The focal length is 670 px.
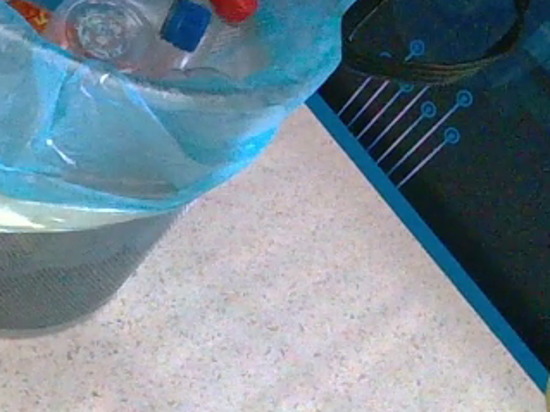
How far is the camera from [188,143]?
29.1 centimetres

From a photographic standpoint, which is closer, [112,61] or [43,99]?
[43,99]

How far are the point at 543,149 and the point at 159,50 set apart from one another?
431 millimetres

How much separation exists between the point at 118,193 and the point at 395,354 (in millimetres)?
399

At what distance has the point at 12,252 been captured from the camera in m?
0.36

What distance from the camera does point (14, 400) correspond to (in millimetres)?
444

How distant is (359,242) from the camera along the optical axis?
69.1 cm

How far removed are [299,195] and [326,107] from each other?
0.17 meters

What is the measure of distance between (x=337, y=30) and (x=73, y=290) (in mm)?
231

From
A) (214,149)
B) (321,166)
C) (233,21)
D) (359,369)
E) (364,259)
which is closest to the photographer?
(214,149)

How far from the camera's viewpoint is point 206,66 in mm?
372

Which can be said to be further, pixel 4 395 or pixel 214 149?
pixel 4 395

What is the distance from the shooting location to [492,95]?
2.211ft

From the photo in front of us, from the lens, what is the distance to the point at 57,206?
286 mm

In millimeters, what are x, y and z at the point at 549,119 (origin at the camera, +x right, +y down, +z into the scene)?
(257, -82, 645)

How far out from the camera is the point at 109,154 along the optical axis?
0.906 ft

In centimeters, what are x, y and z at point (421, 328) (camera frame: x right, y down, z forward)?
(13.7, 11.4, 66.4)

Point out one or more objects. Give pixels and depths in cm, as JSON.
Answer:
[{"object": "bin", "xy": [21, 264], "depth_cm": 37.7}, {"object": "bottles", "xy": [95, 23], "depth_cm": 36.8}, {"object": "table", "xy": [243, 368], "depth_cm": 54.4}]
